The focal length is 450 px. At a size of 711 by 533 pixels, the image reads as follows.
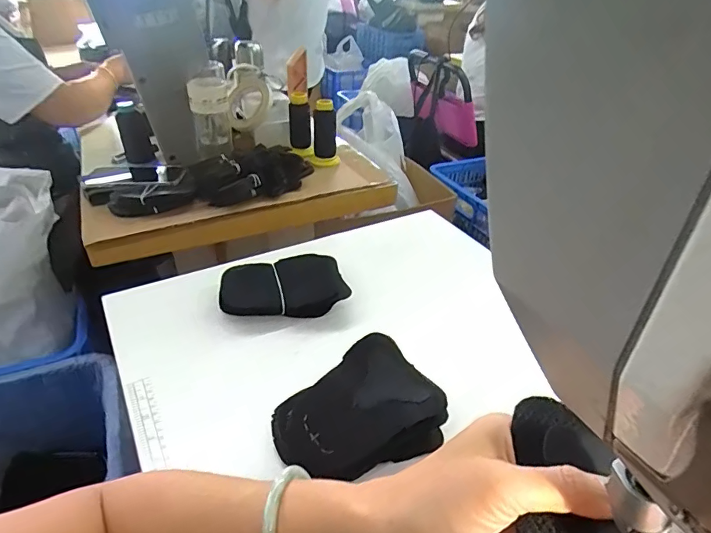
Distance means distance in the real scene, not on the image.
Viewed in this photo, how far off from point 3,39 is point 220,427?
938 millimetres

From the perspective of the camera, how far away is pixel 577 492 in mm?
198

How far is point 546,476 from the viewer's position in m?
0.199

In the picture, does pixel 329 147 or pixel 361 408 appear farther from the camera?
pixel 329 147

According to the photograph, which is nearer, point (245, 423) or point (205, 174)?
point (245, 423)

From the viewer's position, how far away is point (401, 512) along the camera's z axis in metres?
0.209

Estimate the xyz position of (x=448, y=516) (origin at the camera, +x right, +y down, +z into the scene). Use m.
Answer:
(0.041, 0.111, 0.200)

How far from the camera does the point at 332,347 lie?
52.5cm

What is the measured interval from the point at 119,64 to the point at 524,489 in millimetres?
1202

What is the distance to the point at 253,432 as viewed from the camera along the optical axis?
478mm

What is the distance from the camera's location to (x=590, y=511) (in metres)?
0.197

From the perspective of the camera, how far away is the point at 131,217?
69.5 centimetres

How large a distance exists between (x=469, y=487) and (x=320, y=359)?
325 mm

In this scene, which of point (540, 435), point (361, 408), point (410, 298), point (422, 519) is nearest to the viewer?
point (422, 519)

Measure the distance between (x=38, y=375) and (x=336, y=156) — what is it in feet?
2.046

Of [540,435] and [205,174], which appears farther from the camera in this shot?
[205,174]

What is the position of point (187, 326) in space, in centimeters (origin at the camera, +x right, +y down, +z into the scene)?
(-19.4, 6.9, 52.2)

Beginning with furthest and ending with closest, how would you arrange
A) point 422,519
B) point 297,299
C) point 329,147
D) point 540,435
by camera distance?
point 329,147 > point 297,299 > point 540,435 > point 422,519

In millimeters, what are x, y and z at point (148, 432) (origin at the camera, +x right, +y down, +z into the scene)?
(-193, 155, 422)

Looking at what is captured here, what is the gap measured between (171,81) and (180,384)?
54.9 centimetres

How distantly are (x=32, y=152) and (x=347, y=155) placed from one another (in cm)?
71.7

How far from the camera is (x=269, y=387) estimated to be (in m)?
0.499

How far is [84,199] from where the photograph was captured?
742 millimetres
